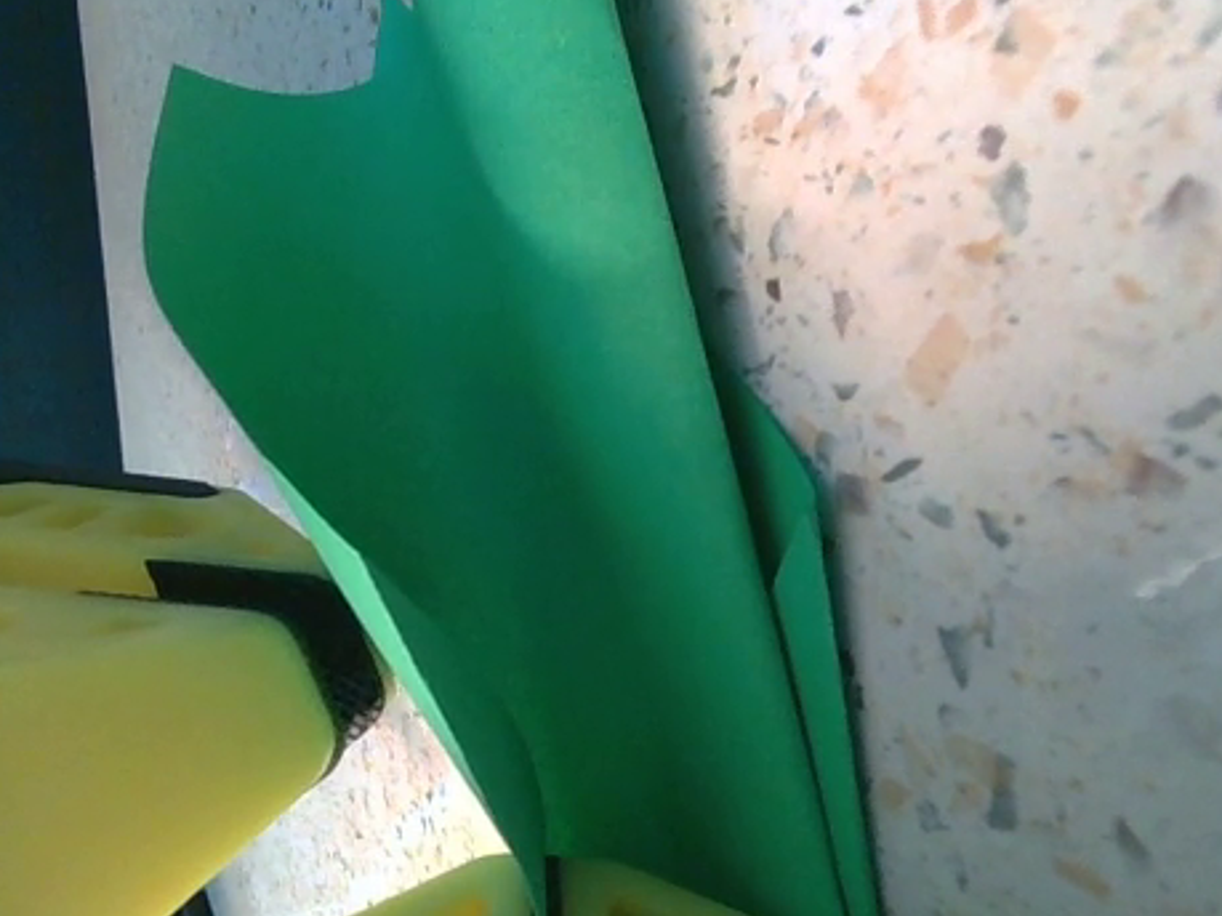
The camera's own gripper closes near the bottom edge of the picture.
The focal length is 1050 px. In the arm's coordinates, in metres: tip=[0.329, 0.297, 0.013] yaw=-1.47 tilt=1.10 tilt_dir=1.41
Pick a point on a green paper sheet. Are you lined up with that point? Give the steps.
Green paper sheet: pixel (419, 270)
Spot straight below the gripper: (554, 914)
Error right in the image: about -0.031 m
Error up in the image: about 0.056 m
Image right, in the arm's axes = (cos(yaw), sin(yaw)) = (cos(-1.47), sin(-1.47)) = (0.101, -0.995)
Image up, in the arm's axes = (-sin(yaw), cos(yaw)) = (0.995, 0.101)
Move = error right * image right + error up * image up = -0.031 * (0.101, -0.995) + 0.056 * (0.995, 0.101) = (0.053, 0.037) m
Target = tip + move = (0.329, 0.297) + (0.053, 0.037) = (0.382, 0.334) m
Length of the move = sqrt(0.053^2 + 0.037^2) = 0.065 m
Lined up (within 0.02 m)? 0.065 >= 0.02, so no
